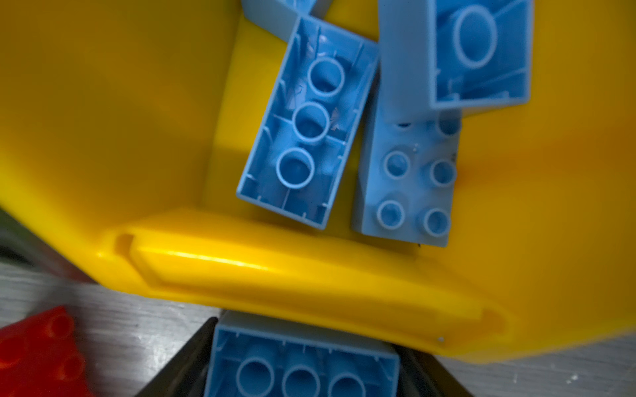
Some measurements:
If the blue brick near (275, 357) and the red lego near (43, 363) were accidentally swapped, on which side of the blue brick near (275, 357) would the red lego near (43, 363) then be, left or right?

Right.

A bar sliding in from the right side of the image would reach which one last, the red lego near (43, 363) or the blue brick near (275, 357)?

The red lego.

